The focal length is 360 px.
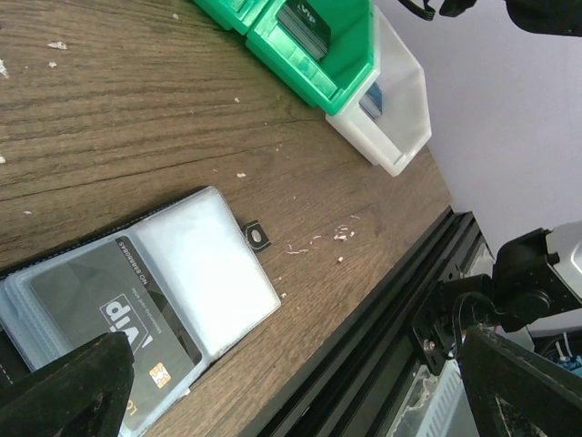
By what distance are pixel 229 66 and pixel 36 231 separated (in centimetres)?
22.7

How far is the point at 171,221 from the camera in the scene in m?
0.218

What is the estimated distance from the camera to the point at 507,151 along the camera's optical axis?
63.2 cm

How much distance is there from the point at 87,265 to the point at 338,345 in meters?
0.216

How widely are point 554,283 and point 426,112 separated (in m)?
0.244

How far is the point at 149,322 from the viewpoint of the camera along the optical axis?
0.193 m

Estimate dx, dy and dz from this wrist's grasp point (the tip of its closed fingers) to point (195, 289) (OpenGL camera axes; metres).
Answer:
(-0.062, -0.007, -0.124)

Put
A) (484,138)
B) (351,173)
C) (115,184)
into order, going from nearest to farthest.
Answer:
(115,184) → (351,173) → (484,138)

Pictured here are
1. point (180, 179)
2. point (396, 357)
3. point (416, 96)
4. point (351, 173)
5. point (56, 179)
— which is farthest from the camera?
point (416, 96)

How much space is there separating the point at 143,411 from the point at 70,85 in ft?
0.641

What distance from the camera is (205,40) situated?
0.323 m

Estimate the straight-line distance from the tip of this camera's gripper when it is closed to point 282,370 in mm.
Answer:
182

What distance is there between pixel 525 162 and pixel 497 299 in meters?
0.353

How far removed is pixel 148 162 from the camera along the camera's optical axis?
0.789ft

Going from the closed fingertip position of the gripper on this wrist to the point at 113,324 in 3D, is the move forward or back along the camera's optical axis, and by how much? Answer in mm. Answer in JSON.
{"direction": "forward", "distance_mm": 84}

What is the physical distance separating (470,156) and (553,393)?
0.688 m

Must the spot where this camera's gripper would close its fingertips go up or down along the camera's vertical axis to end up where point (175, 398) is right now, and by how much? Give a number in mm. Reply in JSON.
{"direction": "down", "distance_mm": 61}

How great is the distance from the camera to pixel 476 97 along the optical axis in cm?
63.5

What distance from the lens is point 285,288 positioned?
0.950ft

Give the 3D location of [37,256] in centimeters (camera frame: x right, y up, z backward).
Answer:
(-13.0, -1.7, -17.8)

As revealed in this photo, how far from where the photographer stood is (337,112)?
1.247 feet

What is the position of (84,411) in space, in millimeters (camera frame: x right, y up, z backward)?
(-47, -42, -78)

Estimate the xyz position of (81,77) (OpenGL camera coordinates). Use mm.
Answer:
(-137, 92, -227)

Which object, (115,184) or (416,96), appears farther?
(416,96)

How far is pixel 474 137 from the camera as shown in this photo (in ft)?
2.150

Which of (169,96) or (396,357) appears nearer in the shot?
(169,96)
